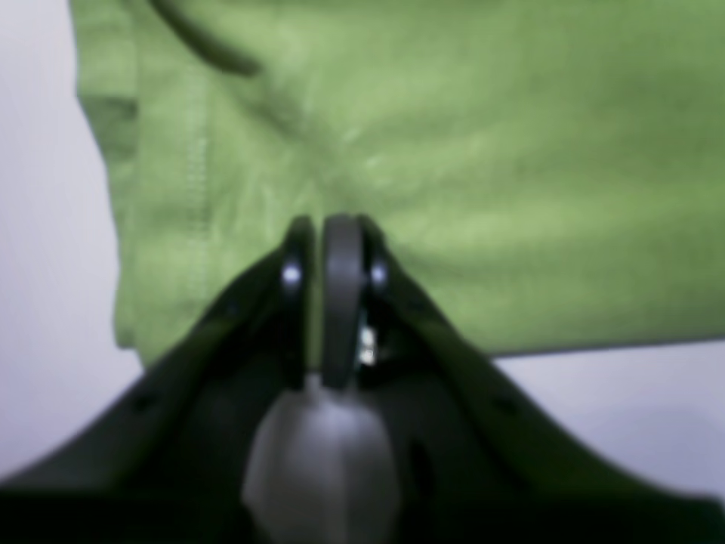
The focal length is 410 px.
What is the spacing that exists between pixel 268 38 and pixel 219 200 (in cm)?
4.8

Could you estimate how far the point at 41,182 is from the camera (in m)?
0.112

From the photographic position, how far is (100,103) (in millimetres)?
111

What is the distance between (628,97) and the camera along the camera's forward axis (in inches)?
5.04

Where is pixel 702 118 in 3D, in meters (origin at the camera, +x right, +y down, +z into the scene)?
(0.099, -0.045, 0.128)

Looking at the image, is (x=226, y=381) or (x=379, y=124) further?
(x=379, y=124)

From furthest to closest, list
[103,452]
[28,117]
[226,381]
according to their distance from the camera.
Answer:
1. [28,117]
2. [226,381]
3. [103,452]

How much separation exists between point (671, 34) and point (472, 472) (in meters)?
0.136

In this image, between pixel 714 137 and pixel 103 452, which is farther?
pixel 714 137

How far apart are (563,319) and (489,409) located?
7.2 centimetres

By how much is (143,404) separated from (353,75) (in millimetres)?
101

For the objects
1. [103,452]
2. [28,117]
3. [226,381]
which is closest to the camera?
[103,452]

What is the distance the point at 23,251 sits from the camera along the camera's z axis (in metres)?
0.115

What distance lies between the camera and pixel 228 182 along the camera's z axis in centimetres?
11.4

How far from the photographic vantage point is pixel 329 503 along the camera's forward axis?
0.429 feet

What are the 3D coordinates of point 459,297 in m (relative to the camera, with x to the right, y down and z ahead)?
(0.028, 0.007, 0.122)

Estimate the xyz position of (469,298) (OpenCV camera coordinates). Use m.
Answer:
(0.030, 0.008, 0.122)

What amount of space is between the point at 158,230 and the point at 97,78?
47mm

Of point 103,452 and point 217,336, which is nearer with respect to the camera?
point 103,452

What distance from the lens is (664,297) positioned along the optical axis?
5.00 inches

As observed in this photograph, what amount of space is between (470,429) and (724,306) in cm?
11.0

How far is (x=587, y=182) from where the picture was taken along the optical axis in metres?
0.128

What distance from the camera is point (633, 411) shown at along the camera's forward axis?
13.2cm
